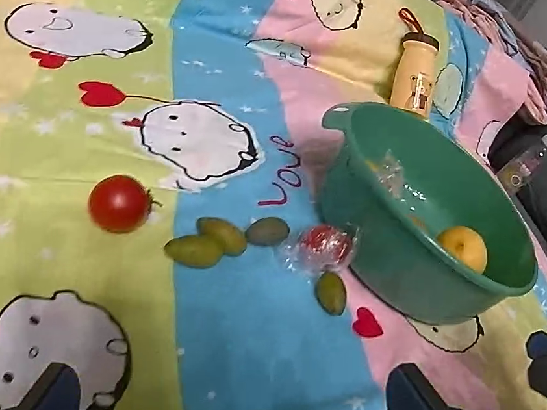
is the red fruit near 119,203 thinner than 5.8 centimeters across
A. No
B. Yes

B.

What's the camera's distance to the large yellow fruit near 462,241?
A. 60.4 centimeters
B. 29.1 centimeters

B.

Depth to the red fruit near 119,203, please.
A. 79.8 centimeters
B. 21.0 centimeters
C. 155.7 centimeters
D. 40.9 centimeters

B.

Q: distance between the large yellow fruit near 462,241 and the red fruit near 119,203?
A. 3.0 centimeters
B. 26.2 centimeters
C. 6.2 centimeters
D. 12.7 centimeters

B.

